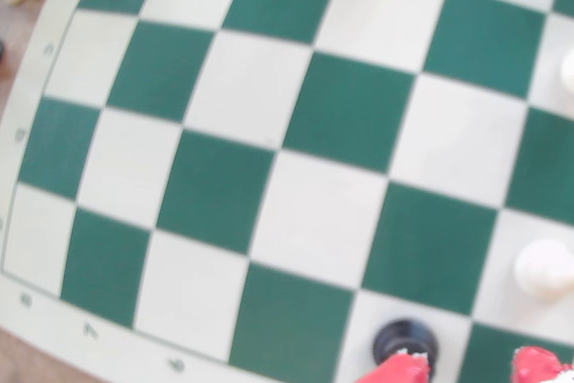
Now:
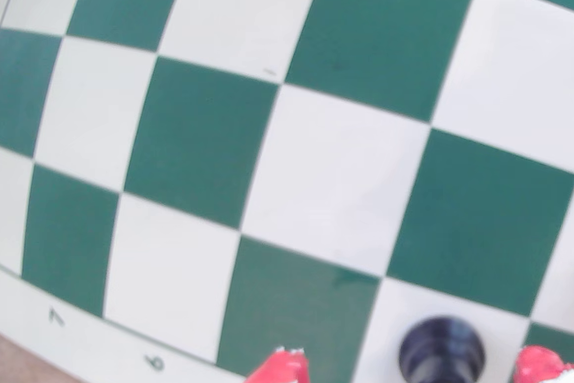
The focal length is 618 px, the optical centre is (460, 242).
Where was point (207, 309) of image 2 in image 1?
[221, 320]
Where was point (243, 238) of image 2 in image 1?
[251, 263]
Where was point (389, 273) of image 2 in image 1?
[362, 287]
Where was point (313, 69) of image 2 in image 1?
[302, 139]
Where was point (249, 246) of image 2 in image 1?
[255, 269]
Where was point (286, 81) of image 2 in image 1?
[282, 148]
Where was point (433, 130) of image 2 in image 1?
[390, 182]
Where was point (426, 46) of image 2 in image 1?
[385, 118]
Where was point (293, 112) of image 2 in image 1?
[288, 170]
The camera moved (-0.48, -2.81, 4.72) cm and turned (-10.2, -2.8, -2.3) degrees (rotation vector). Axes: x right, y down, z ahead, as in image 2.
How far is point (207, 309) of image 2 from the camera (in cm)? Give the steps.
Same point in image 1: (221, 320)
Lens distortion: too large to triangulate
Depth by eye ≈ 14.4 cm
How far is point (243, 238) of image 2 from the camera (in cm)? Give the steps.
Same point in image 1: (251, 263)
Lens distortion: too large to triangulate
Depth by eye ≈ 14.0 cm
